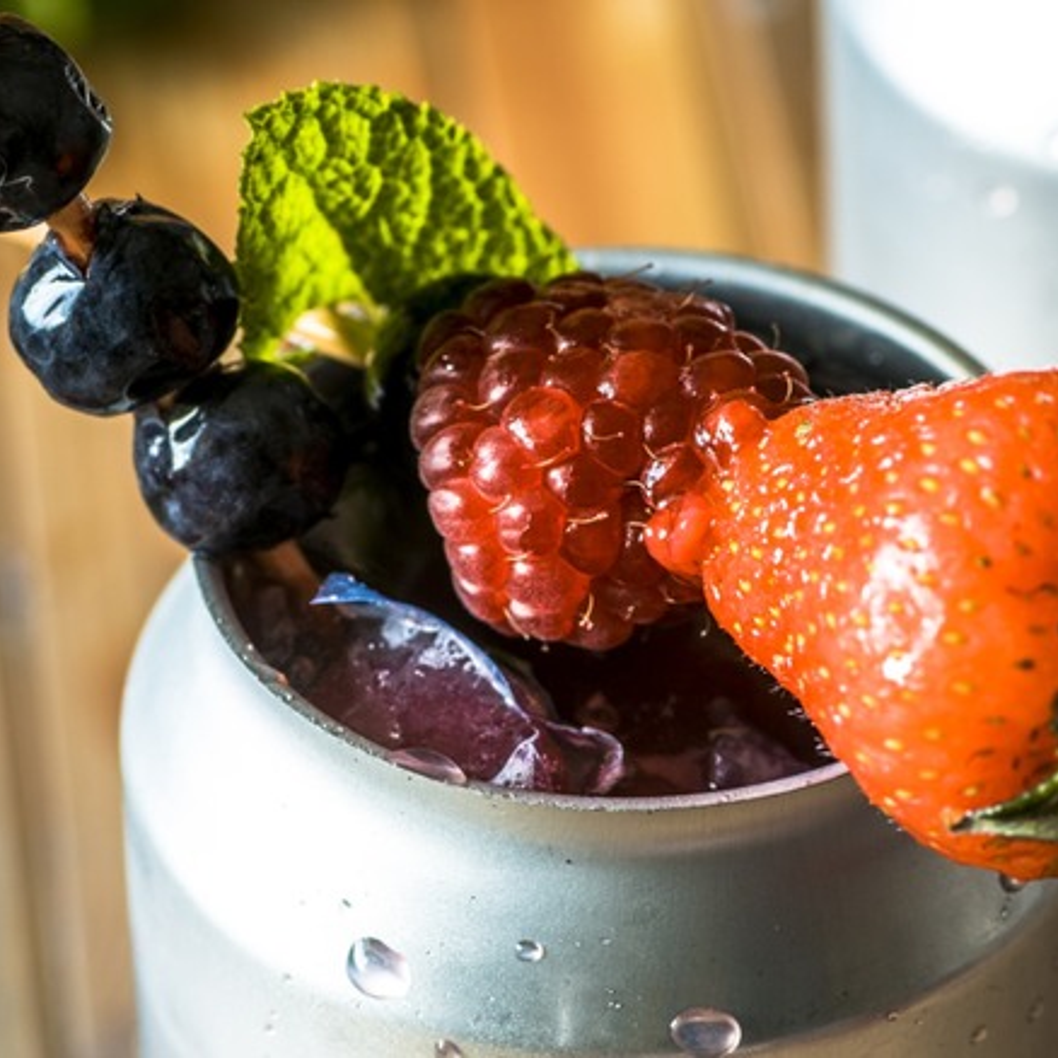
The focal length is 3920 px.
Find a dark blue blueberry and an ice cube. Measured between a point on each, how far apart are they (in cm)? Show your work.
Dark blue blueberry: at (124, 310), depth ≈ 25.8 cm
Ice cube: at (440, 696), depth ≈ 26.5 cm
Difference across the image ≈ 3.3 cm
Depth difference = 26.5 − 25.8 = 0.7 cm
Straight-line distance = √(difference across the image² + depth difference²) = √(3.3² + 0.7²) = 3.4 cm
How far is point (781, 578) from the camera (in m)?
0.245
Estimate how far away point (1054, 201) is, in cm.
33.7
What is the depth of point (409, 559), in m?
0.288
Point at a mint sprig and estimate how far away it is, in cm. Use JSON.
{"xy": [370, 208], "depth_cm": 27.9}
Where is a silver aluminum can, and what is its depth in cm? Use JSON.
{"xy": [559, 882], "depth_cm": 24.9}
